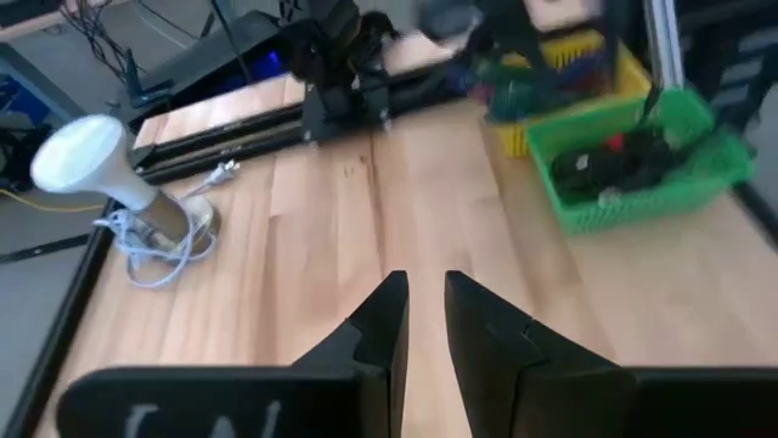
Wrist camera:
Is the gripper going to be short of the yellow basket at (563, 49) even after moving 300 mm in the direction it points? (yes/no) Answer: Yes
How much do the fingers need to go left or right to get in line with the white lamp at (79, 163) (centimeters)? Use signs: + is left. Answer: 31.3
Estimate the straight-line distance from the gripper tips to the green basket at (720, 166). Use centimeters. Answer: 35.0
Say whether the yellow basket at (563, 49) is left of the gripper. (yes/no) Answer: No
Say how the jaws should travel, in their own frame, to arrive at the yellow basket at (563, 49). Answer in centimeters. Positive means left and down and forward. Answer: (-18.4, -8.9, 39.1)
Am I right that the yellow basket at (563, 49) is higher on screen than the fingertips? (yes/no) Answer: Yes
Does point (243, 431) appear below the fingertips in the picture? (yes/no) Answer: Yes
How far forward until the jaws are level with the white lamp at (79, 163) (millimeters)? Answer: 275
